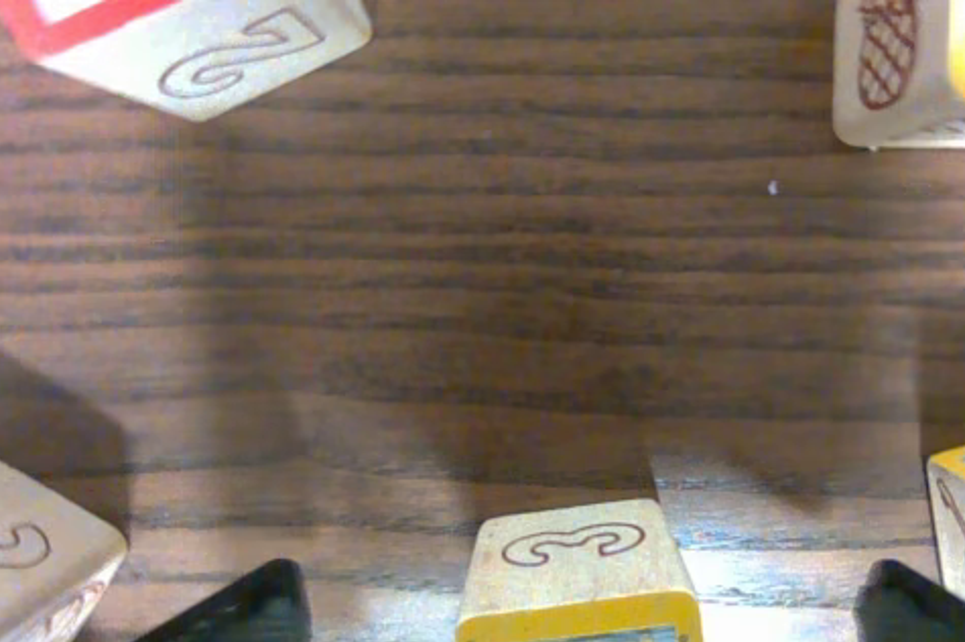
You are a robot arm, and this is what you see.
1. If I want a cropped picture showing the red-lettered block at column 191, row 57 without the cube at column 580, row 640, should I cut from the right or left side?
Right.
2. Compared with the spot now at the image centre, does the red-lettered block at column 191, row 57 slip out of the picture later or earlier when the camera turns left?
Later.
